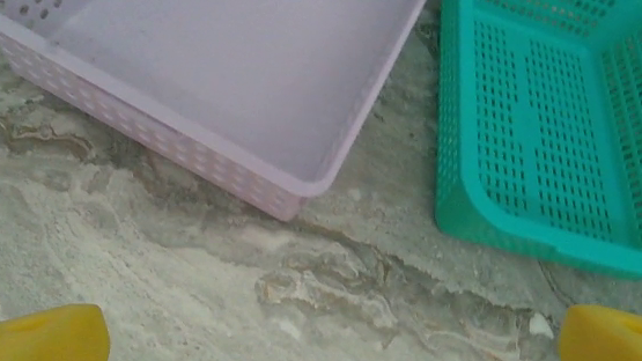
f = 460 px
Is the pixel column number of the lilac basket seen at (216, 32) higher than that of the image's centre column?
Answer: No
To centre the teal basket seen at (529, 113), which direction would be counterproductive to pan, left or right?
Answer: Left
